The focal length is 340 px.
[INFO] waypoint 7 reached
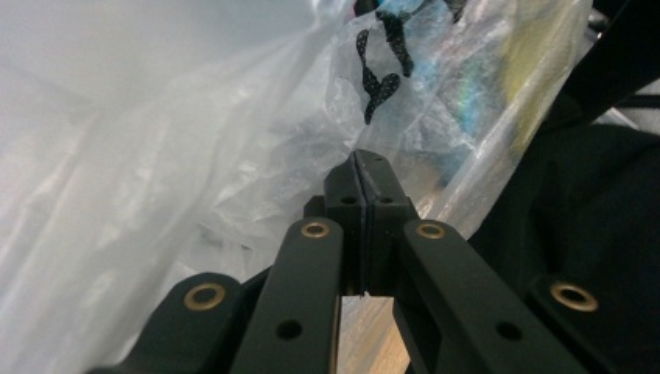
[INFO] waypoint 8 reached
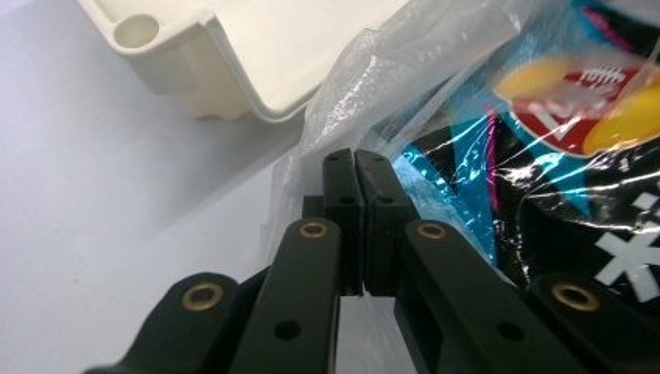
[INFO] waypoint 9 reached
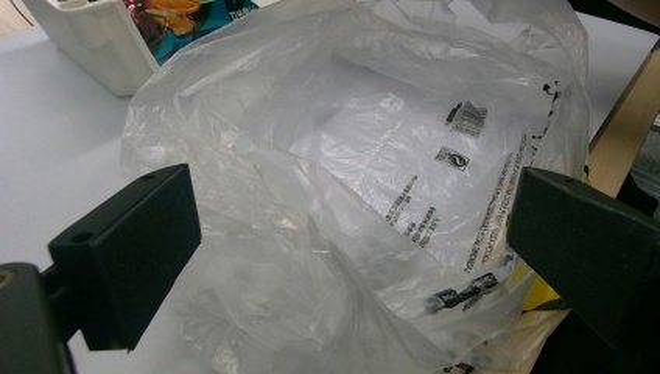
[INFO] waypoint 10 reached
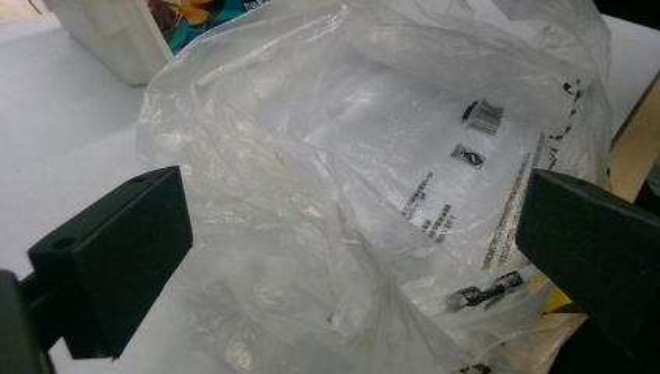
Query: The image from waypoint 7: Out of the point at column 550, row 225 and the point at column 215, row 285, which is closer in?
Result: The point at column 215, row 285
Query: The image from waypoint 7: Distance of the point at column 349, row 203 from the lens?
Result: ~9.0 cm
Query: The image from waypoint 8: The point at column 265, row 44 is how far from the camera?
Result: ~21.6 cm
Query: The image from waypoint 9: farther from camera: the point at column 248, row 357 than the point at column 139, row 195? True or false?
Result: True
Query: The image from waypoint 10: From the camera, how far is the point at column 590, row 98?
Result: ~20.3 cm
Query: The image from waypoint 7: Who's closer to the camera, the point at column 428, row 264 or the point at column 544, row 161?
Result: The point at column 428, row 264
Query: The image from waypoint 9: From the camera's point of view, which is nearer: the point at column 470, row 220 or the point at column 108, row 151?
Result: The point at column 470, row 220
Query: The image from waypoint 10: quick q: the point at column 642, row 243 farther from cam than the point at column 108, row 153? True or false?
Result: False
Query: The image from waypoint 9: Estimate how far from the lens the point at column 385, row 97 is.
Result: ~28.5 cm
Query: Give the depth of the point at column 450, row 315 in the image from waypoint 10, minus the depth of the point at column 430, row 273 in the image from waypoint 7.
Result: 7.0 cm
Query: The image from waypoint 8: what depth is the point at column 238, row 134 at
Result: ~19.4 cm
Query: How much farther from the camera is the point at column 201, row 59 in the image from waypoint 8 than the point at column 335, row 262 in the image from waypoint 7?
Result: 6.7 cm
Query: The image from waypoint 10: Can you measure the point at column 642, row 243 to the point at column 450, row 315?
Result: ~8.2 cm
